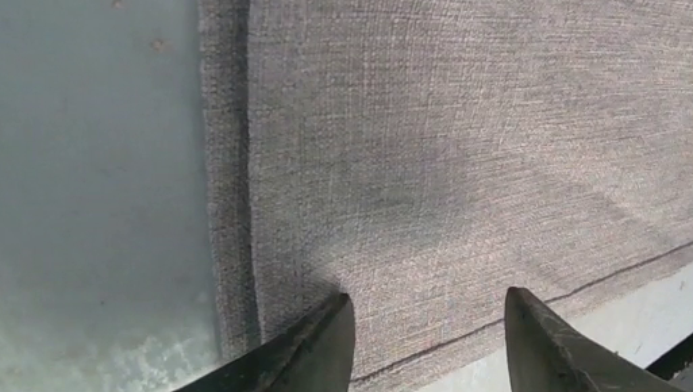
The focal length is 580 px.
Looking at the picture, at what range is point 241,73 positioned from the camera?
111mm

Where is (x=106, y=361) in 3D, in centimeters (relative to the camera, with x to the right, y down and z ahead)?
(-4.9, 3.4, 12.4)

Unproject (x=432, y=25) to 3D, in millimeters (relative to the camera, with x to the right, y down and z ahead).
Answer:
(19, -37, 127)

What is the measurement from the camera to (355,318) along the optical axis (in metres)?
0.156

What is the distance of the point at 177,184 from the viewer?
4.51 inches

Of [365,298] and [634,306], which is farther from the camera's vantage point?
[634,306]

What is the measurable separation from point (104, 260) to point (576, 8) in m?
0.124

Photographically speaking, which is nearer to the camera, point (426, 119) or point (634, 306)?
point (426, 119)

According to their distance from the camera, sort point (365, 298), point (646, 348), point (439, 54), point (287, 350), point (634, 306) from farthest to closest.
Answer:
1. point (646, 348)
2. point (634, 306)
3. point (365, 298)
4. point (439, 54)
5. point (287, 350)

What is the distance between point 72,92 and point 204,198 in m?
0.030

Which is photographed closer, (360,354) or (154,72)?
(154,72)

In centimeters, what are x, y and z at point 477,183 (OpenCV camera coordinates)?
(3.6, -0.4, 15.7)

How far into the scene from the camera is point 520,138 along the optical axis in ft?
0.519

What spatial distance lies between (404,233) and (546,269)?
73 mm

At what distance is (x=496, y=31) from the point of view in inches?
5.36

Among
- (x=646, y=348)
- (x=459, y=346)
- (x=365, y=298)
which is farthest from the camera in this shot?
(x=646, y=348)

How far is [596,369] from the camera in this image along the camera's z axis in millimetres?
84

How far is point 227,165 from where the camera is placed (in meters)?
0.118

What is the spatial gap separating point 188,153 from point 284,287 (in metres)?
0.042

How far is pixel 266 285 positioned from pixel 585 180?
0.111 m

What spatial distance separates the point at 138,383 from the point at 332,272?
0.161 ft

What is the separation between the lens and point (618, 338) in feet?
0.846

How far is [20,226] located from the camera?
10.4cm
